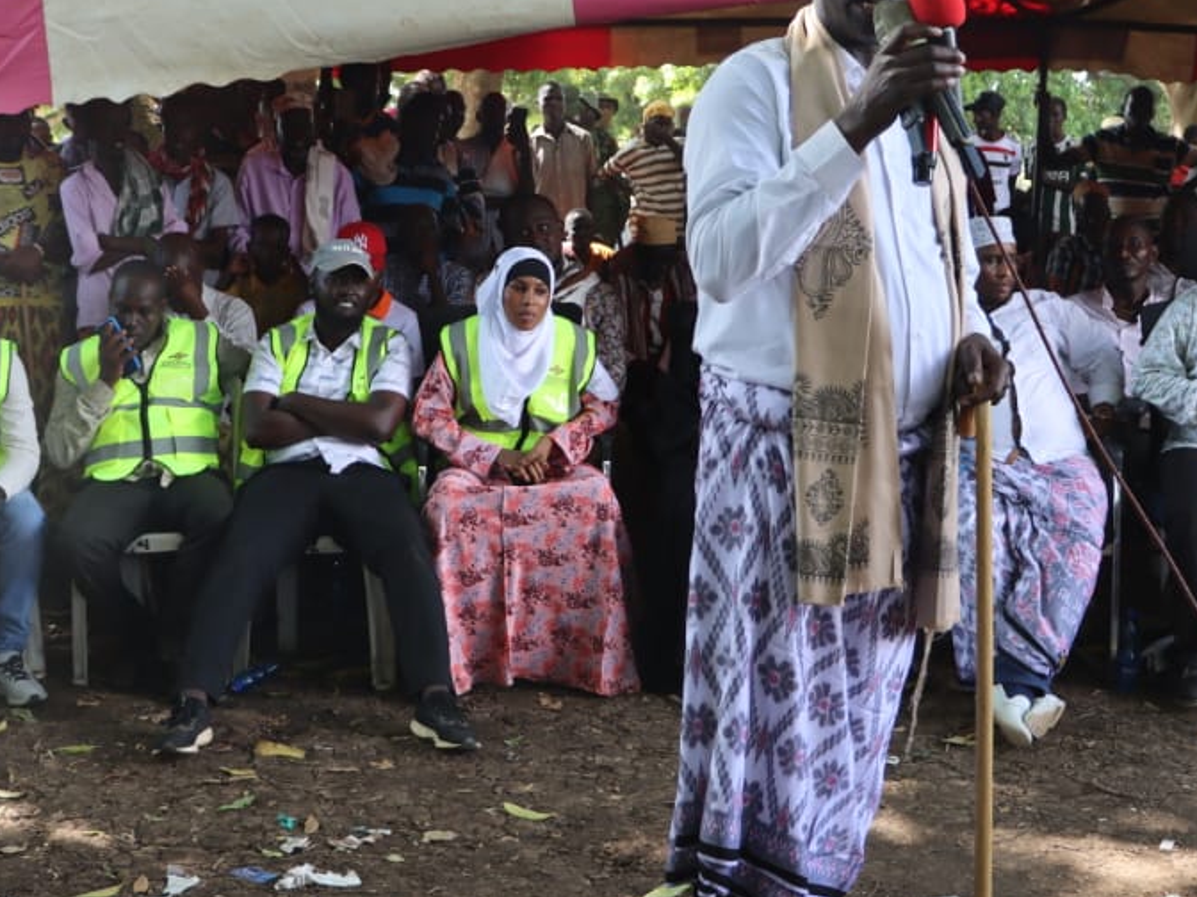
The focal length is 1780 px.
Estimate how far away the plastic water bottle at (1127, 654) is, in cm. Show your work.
Edges: (1126, 616), (1125, 693)
True size ≈ 27.4 cm
Size in the image = √((1126 − 1125)² + (693 − 616)²) = 77 px
Depth = focal length × true size ÷ size in the image = 1780 × 27.4 ÷ 77 = 633.4 cm
